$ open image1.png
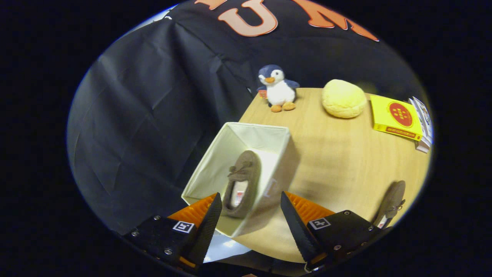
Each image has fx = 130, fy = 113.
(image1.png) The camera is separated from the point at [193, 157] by 81.8 cm.
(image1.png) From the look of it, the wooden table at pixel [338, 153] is 31.4 cm from the camera.
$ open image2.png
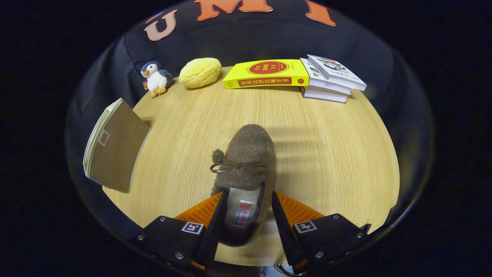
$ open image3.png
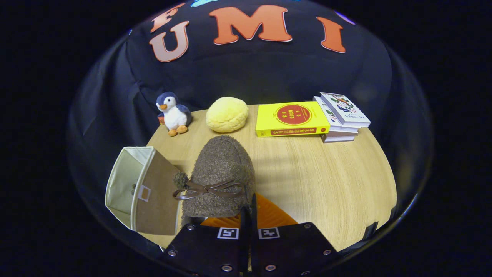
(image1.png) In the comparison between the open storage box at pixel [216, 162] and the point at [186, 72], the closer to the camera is the open storage box at pixel [216, 162].
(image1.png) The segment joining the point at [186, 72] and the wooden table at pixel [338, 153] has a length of 98.9 cm.
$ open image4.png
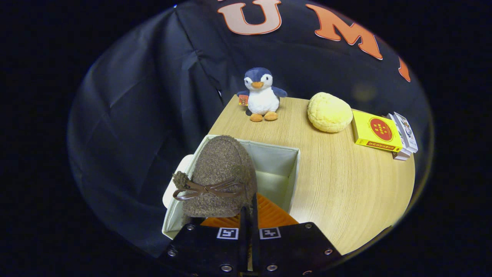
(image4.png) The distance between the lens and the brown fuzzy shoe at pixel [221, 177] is 13.1 cm.
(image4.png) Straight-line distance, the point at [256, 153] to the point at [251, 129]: 24.0 cm.
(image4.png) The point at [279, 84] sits 60.4 cm from the camera.
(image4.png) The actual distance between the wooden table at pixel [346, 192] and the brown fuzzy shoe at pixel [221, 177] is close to 36.7 cm.
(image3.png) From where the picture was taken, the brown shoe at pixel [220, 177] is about 12.8 cm away.
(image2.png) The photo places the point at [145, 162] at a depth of 27.0 cm.
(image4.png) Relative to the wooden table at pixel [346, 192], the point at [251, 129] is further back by 21.0 cm.
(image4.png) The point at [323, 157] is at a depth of 35.5 cm.
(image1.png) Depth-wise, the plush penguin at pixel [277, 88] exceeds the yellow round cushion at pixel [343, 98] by 16.2 cm.
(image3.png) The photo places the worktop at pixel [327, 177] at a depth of 31.1 cm.
